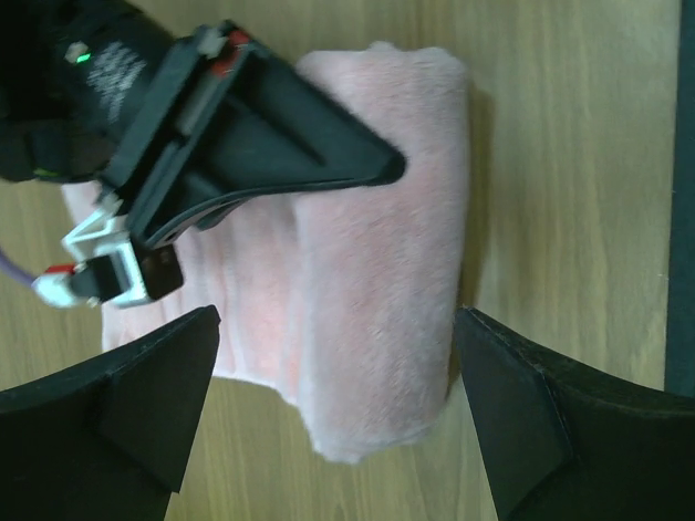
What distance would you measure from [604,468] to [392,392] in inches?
5.33

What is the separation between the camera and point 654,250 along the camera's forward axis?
18.9cm

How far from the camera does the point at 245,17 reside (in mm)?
275

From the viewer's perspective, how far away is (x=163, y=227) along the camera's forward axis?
19.7 cm

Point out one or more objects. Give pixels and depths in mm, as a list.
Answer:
- salmon-pink towel (372, 272): 193 mm

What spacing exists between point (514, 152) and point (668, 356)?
0.117m

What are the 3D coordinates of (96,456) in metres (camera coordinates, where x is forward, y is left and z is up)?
(0.080, 0.047, -0.037)

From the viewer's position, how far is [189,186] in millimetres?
190

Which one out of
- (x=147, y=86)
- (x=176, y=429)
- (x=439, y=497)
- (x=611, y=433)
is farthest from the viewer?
(x=439, y=497)

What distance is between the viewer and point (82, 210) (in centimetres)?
36.9

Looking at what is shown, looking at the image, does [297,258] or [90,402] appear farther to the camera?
[297,258]

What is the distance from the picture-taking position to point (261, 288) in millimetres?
294

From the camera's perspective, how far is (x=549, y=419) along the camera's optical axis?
0.080 metres

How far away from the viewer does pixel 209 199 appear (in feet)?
0.626

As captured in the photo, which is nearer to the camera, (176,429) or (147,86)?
(176,429)

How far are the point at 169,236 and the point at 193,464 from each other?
230mm

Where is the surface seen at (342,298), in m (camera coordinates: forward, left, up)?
(0.196, 0.002, -0.017)

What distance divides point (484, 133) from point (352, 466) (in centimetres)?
21.8
